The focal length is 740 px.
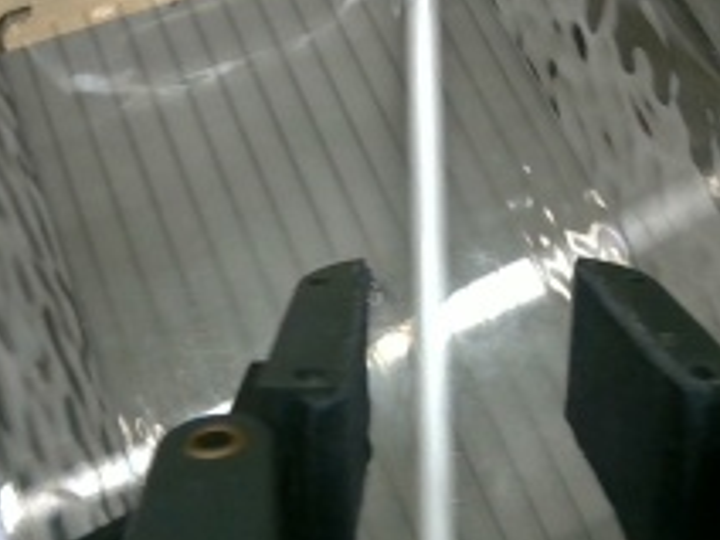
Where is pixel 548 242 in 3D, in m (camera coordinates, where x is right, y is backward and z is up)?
(0.055, -0.210, 0.008)

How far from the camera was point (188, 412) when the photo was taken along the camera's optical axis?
194 mm

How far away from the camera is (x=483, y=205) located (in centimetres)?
21.3

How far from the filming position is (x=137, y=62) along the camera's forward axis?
228 millimetres

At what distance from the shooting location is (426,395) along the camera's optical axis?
0.196 metres

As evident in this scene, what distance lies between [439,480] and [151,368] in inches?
3.18

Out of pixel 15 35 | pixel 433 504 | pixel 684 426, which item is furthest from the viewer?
pixel 15 35

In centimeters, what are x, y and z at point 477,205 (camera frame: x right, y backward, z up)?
(3.4, -21.3, 1.9)

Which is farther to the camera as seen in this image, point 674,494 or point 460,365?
point 460,365

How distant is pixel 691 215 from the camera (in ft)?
0.582

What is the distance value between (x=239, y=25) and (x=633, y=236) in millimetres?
135

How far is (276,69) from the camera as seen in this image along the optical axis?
227 millimetres

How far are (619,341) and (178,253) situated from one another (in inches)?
5.81

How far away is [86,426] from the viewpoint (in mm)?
174

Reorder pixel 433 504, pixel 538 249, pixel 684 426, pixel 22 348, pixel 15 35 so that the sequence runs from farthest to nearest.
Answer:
pixel 15 35
pixel 538 249
pixel 433 504
pixel 22 348
pixel 684 426

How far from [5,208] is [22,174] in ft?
0.106

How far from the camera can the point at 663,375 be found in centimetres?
7.4

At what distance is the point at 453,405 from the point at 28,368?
4.02 inches

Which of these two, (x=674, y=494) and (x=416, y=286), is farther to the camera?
(x=416, y=286)

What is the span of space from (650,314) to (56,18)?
211 mm

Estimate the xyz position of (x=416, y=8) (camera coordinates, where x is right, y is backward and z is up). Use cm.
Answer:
(1.8, -23.3, 8.3)

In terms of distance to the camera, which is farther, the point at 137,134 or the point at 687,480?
the point at 137,134

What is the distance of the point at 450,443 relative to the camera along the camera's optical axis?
0.192 meters
